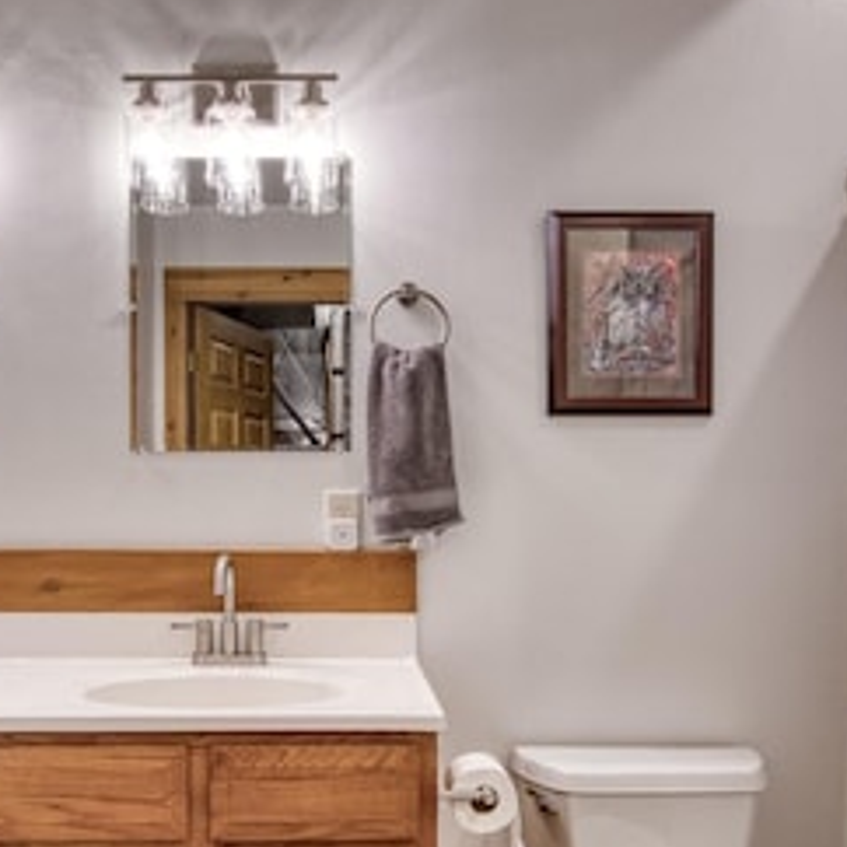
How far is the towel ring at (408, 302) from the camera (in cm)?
215.4
